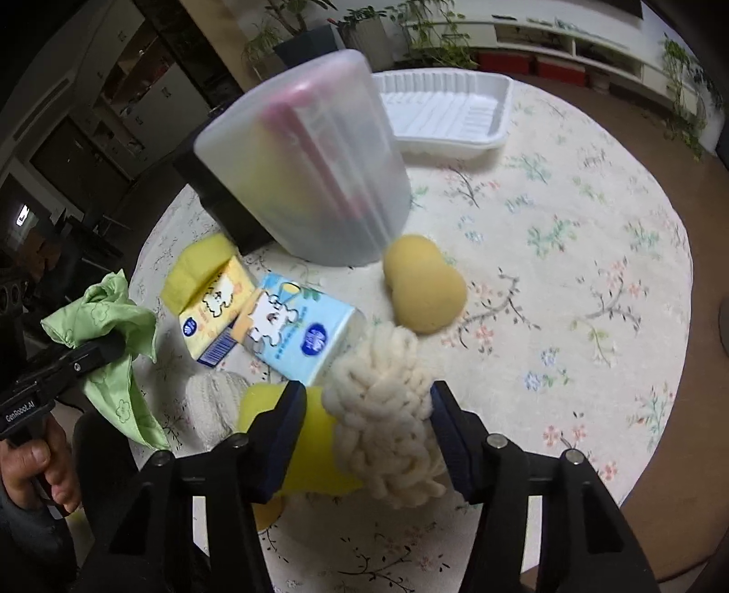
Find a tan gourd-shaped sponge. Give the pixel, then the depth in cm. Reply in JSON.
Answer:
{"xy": [424, 288], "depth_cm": 13.0}

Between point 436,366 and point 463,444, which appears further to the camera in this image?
point 436,366

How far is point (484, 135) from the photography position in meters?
0.212

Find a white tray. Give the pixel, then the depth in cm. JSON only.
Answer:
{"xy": [447, 114], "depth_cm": 24.4}

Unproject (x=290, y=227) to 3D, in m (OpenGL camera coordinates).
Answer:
(-0.048, 0.058, -0.170)

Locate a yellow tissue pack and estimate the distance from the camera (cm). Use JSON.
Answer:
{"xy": [214, 310], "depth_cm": 18.4}

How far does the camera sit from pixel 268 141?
10.9 centimetres

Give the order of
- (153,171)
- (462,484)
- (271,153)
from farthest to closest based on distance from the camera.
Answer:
(153,171) > (271,153) > (462,484)

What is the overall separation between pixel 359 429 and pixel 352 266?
0.119m

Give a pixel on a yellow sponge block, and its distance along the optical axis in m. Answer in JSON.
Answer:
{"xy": [315, 456], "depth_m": 0.107}

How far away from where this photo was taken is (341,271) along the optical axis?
19.3cm

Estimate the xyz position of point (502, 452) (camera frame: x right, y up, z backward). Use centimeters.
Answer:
(4.1, -4.0, -6.9)

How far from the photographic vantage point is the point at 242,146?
115 millimetres

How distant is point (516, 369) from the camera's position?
132 millimetres

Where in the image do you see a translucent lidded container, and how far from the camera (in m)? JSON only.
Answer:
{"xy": [310, 174], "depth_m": 0.125}

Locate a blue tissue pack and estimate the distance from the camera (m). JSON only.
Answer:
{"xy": [296, 333], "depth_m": 0.151}

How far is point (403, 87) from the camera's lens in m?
0.292

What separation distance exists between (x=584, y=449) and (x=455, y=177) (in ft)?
0.692

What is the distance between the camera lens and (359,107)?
116mm

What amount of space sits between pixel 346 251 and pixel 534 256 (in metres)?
0.123

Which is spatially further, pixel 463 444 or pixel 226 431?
pixel 226 431

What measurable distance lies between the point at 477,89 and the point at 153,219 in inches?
95.18

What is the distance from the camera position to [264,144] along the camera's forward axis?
11.1 cm
